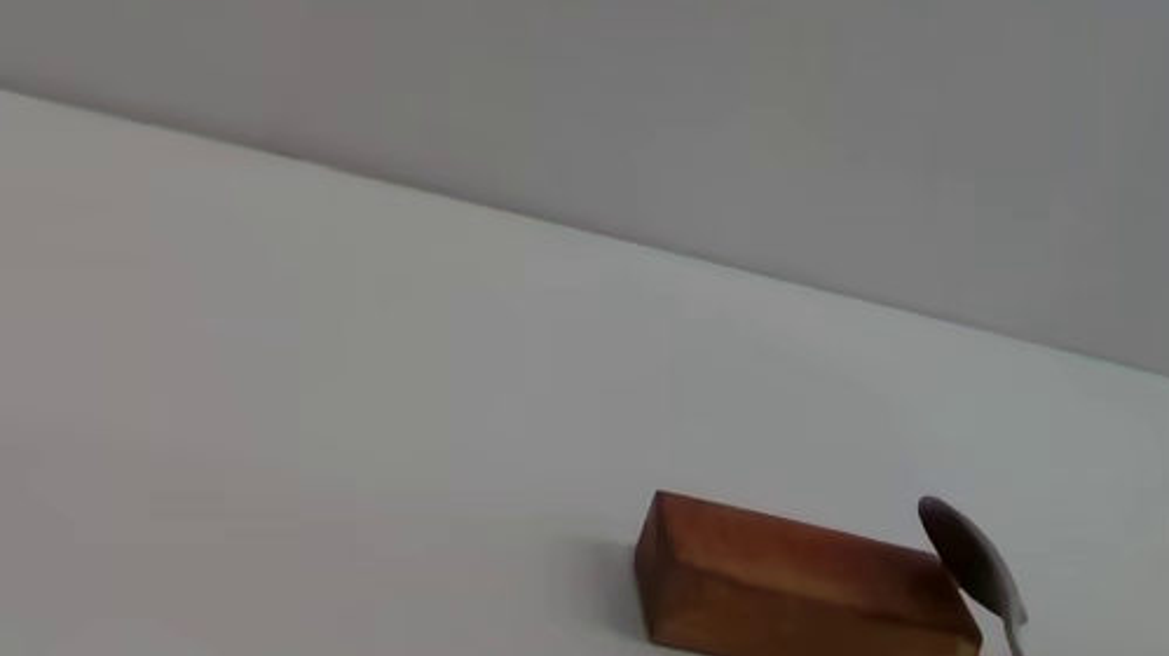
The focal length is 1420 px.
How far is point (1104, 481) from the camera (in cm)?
42.1
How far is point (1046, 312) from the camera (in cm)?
54.2
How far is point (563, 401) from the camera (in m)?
0.35
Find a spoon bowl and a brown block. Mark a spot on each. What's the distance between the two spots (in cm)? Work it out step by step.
Spoon bowl: at (975, 563), depth ≈ 27.6 cm
Brown block: at (797, 591), depth ≈ 25.4 cm
Difference across the image ≈ 3.5 cm
Depth difference = 27.6 - 25.4 = 2.2 cm
Distance = sqrt(difference across the image^2 + depth difference^2) = sqrt(3.5^2 + 2.2^2) = 4.1 cm
